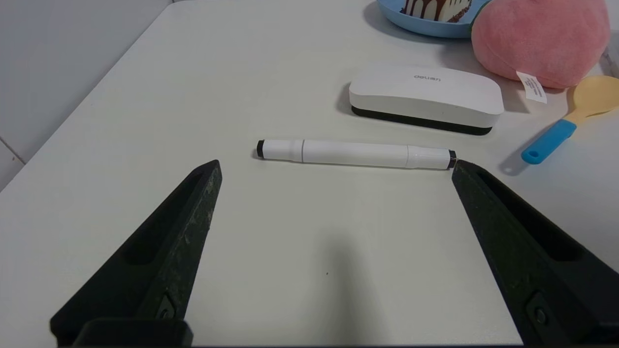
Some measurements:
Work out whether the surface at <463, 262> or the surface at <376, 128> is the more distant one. The surface at <376, 128>
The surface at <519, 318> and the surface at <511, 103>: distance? 27.2 cm
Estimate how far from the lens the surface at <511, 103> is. 29.5 cm
